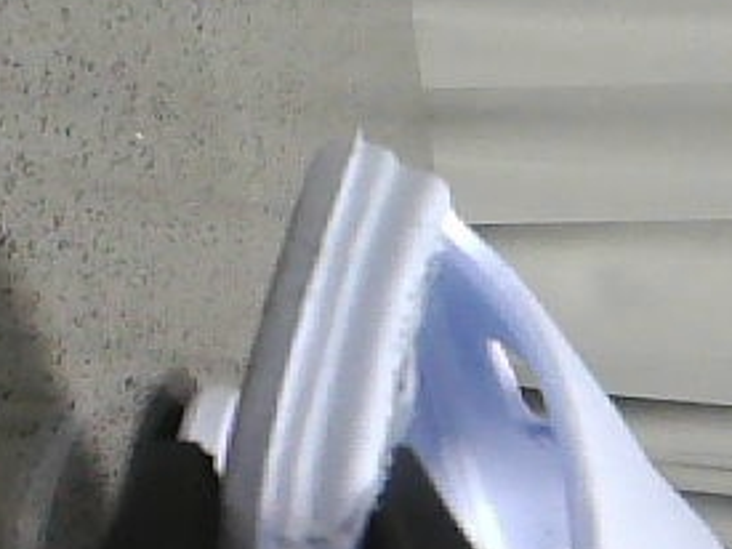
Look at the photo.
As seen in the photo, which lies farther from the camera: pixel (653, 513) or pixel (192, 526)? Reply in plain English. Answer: Looks like pixel (653, 513).
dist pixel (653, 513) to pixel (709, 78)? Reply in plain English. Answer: It's about 57.4 cm.
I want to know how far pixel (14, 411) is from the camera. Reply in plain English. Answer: Close to 28.4 cm.
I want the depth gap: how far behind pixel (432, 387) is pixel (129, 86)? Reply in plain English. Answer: It's 16.7 cm farther away.
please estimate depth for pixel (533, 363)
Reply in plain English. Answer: Close to 16.0 cm.
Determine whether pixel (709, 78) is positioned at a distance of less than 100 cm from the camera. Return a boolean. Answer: True
